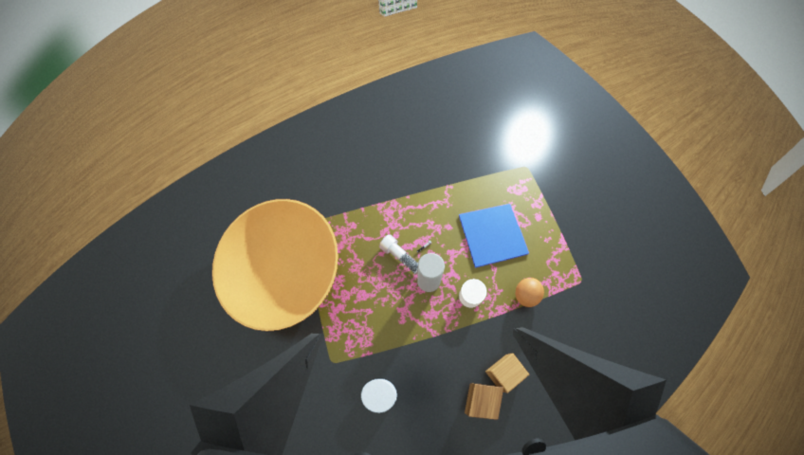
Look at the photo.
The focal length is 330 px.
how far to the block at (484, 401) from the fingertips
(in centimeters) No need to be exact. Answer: 29
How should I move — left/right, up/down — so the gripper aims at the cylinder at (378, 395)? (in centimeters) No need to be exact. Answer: 3 left, then 18 down
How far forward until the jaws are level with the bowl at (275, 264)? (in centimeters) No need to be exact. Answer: 35
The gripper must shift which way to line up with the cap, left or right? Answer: right
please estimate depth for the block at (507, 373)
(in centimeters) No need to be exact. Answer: 38
